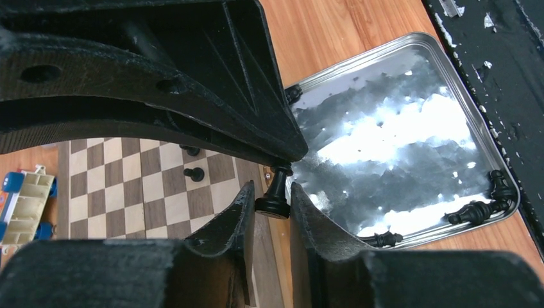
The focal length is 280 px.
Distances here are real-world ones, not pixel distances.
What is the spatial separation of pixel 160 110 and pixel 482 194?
0.849 feet

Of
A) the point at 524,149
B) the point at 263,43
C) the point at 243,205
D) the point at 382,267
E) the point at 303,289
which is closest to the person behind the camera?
the point at 382,267

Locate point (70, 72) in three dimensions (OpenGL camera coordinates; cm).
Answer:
(-5.1, 2.1, -6.7)

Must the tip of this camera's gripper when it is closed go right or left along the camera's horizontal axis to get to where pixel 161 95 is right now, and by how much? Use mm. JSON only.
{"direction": "left", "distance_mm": 36}

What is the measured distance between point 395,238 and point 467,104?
0.138 m

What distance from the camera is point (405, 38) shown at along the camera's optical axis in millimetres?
275

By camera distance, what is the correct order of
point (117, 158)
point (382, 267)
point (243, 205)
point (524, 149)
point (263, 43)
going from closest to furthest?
point (382, 267) → point (243, 205) → point (263, 43) → point (524, 149) → point (117, 158)

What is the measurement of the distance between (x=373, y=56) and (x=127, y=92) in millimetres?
262

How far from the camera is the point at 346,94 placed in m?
0.288

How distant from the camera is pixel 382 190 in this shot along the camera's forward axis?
0.259m

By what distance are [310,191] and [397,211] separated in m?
0.083

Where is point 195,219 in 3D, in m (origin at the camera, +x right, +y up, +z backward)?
(-0.086, -0.066, -0.290)

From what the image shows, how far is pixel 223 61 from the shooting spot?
0.118 meters

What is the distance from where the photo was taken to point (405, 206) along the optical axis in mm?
250

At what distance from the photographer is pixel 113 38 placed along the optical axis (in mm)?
82

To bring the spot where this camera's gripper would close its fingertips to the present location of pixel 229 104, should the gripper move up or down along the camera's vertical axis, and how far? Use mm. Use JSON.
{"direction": "up", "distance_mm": 39}

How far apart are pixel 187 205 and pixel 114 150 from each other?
0.438 ft

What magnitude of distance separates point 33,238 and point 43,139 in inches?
15.54

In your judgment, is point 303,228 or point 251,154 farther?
point 251,154

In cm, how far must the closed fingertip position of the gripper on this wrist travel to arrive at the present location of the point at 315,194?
13.6

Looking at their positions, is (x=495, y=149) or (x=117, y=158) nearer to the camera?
(x=495, y=149)

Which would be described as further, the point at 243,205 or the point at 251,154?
the point at 251,154

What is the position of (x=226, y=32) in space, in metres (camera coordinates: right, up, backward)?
(-0.021, 0.051, -0.113)

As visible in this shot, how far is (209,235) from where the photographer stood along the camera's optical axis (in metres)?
0.080

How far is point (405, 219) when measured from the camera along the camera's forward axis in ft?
0.813

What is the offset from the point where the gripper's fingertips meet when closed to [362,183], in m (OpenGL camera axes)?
(0.083, -0.009, -0.116)

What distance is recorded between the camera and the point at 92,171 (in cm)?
35.3
